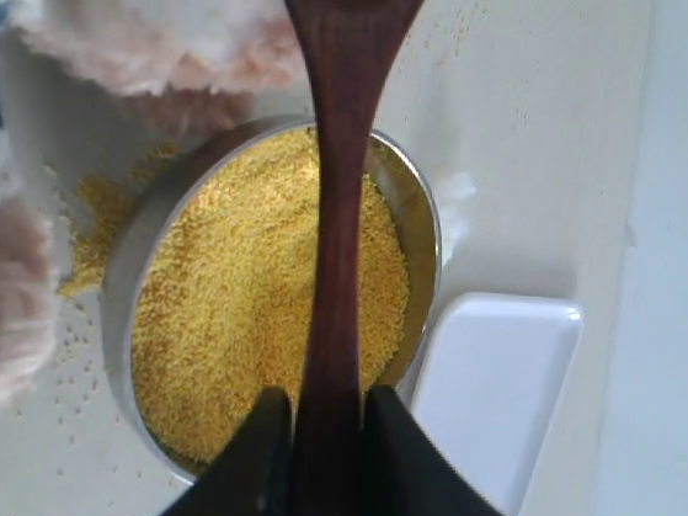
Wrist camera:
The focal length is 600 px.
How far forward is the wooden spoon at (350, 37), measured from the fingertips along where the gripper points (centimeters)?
1.1cm
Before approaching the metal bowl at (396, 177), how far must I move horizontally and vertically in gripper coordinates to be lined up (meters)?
right by 0.029m, up by 0.022m
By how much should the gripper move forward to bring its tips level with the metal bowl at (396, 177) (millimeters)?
136mm
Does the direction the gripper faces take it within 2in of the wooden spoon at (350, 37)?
no
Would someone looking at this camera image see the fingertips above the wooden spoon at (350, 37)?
no
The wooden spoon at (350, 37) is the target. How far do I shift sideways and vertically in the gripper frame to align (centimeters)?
right by 0.4cm, up by 7.3cm
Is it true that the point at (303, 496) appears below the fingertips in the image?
yes
